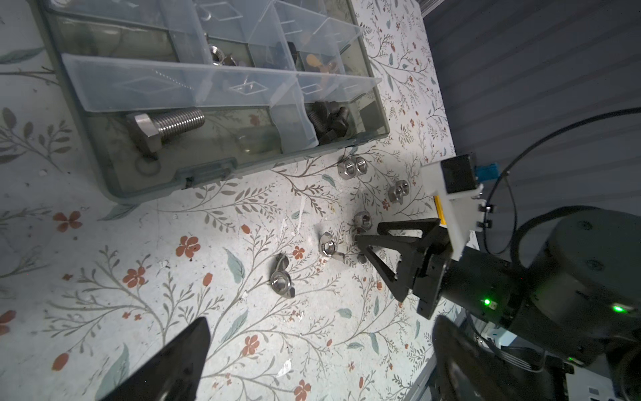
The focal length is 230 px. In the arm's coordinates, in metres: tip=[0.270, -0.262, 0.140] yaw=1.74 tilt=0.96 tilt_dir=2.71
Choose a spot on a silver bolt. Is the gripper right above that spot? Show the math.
Silver bolt: at (150, 130)
Going straight down, the gripper lands at: (223, 300)
Error right in the image ≈ -0.069 m
Error up in the image ≈ 0.108 m
Image right, in the arm's axes = (cos(yaw), sin(yaw)) = (cos(1.74), sin(1.74)) = (-0.168, 0.986)
Image up, in the arm's axes = (-sin(yaw), cos(yaw)) = (-0.986, -0.168)
Move = error right × image right + error up × image up = -0.069 × (-0.168, 0.986) + 0.108 × (-0.986, -0.168) = (-0.095, -0.086) m
New position = tip + move = (0.270, -0.262) + (-0.095, -0.086) = (0.175, -0.348) m
Distance to move = √((-0.095)² + (-0.086)²) = 0.128 m
Lined up (within 0.02 m)? 0.128 ≥ 0.02, so no
